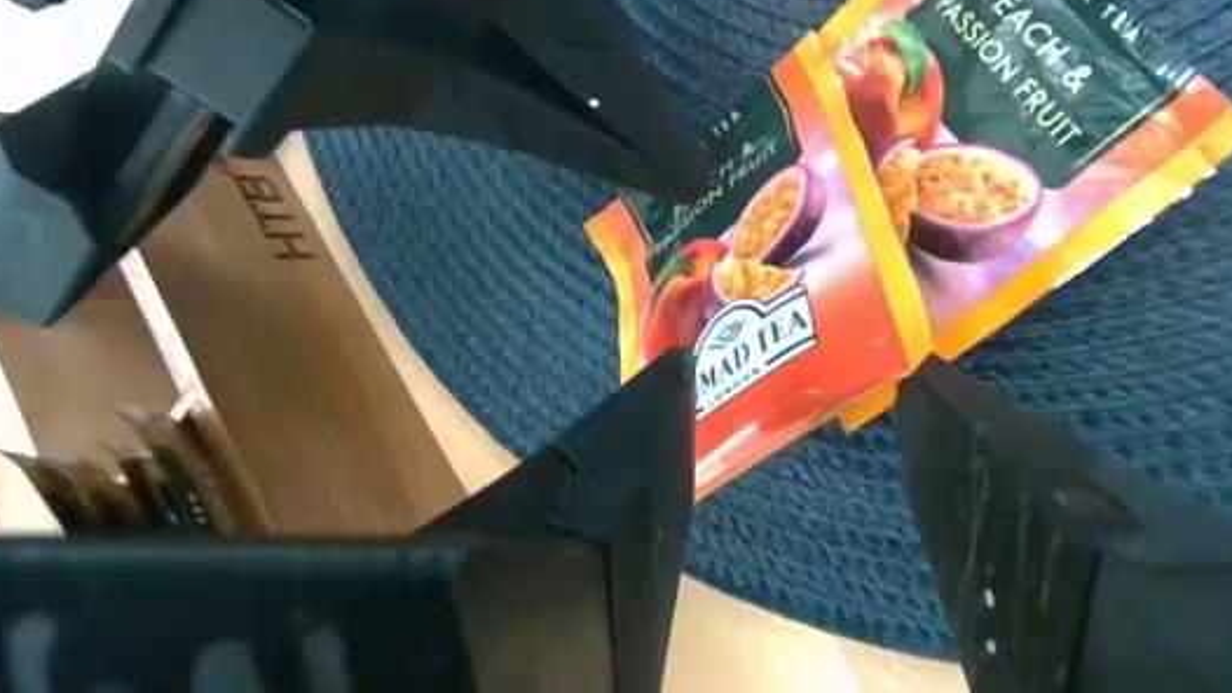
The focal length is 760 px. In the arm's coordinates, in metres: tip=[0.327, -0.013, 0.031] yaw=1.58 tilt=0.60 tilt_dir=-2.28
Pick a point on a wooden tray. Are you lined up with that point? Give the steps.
Wooden tray: at (186, 357)
Going straight down, the gripper lands at: (840, 386)
Error right in the picture ≈ -0.142 m
Error up in the picture ≈ 0.000 m
Picture right, in the arm's axes = (cos(yaw), sin(yaw)) = (cos(1.58), sin(1.58)) = (-0.009, 1.000)
Picture up, in the arm's axes = (-sin(yaw), cos(yaw)) = (-1.000, -0.009)
Move = error right · picture right + error up · picture up = -0.142 · (-0.009, 1.000) + 0.000 · (-1.000, -0.009) = (0.001, -0.142) m
New position = tip + move = (0.327, -0.013) + (0.001, -0.142) = (0.328, -0.155) m
Length of the move = √(0.001² + (-0.142)²) = 0.142 m
Lined up (within 0.02 m)? 0.142 ≥ 0.02, so no
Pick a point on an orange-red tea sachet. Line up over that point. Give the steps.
Orange-red tea sachet: at (745, 284)
Going straight down, the gripper lands at: (840, 386)
Error right in the picture ≈ -0.023 m
Error up in the picture ≈ 0.016 m
Picture right, in the arm's axes = (cos(yaw), sin(yaw)) = (cos(1.58), sin(1.58)) = (-0.009, 1.000)
Picture up, in the arm's axes = (-sin(yaw), cos(yaw)) = (-1.000, -0.009)
Move = error right · picture right + error up · picture up = -0.023 · (-0.009, 1.000) + 0.016 · (-1.000, -0.009) = (-0.016, -0.023) m
New position = tip + move = (0.327, -0.013) + (-0.016, -0.023) = (0.311, -0.036) m
Length of the move = √((-0.016)² + (-0.023)²) = 0.028 m
Lined up before moving (within 0.02 m)? 0.028 ≥ 0.02, so no
